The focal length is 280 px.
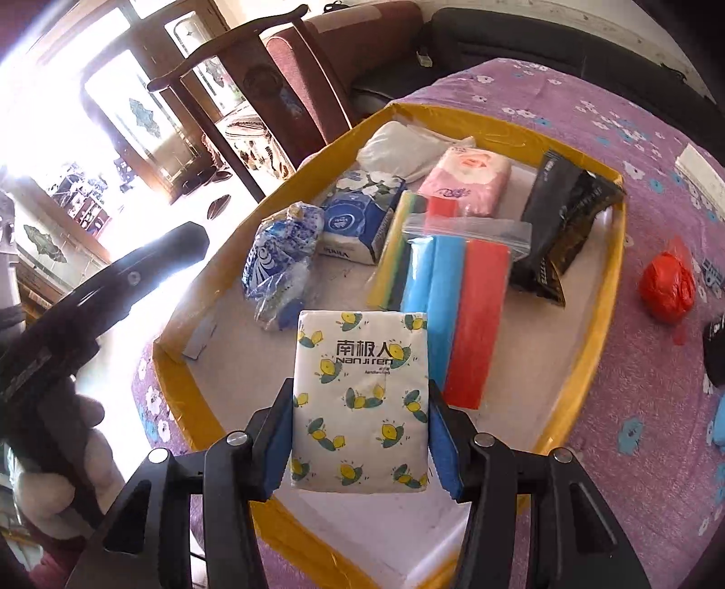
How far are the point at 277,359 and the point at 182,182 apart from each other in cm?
303.0

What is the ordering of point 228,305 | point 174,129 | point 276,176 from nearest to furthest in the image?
point 228,305, point 276,176, point 174,129

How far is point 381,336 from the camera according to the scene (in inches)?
4.27

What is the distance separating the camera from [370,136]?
0.226m

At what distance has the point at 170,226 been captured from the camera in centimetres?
200.3

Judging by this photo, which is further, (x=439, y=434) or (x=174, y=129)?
(x=174, y=129)

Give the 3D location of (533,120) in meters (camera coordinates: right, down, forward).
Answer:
(0.215, -0.237, 0.230)

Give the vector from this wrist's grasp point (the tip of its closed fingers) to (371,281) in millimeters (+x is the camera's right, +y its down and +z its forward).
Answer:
(8, -57, 54)

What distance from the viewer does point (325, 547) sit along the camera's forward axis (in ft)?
0.338

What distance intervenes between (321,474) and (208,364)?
0.145 metres

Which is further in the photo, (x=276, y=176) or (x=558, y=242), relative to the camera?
(x=276, y=176)

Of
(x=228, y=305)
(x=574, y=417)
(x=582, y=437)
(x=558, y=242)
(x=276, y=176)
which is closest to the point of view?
(x=574, y=417)

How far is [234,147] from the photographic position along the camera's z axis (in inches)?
67.61

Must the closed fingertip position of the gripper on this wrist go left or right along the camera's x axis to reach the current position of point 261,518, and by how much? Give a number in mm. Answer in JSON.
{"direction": "left", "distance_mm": 48}

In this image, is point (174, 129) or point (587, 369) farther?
point (174, 129)

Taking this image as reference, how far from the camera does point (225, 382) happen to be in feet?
0.586

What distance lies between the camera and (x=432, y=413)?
9.6 cm

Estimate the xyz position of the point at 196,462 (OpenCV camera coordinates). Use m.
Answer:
(-0.049, 0.045, 0.065)

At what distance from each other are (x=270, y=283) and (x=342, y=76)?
1297 mm

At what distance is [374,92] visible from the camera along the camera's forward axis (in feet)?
3.085

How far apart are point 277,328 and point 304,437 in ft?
0.310

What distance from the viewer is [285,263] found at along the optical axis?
167 millimetres

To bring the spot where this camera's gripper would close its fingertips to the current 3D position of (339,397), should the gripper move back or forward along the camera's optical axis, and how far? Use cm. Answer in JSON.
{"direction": "back", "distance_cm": 2.9}

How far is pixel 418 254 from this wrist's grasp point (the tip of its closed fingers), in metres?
0.074

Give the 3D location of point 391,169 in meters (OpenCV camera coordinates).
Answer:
(0.026, -0.113, 0.197)

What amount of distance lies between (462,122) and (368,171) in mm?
109

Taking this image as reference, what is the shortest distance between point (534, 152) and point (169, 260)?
0.869 feet
